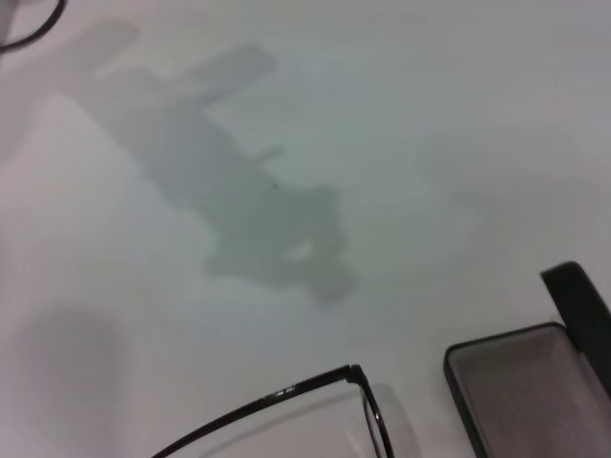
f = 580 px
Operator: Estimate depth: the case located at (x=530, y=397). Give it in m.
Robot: 0.280 metres
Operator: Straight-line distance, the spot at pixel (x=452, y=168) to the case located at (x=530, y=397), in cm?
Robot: 15.3 centimetres
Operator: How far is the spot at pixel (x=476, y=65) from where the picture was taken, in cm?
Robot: 43.1 centimetres
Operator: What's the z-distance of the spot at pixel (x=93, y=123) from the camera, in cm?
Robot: 41.9 centimetres
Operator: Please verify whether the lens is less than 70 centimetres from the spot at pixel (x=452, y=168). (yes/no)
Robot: yes
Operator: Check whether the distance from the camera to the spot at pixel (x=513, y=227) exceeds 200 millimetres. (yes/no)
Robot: yes
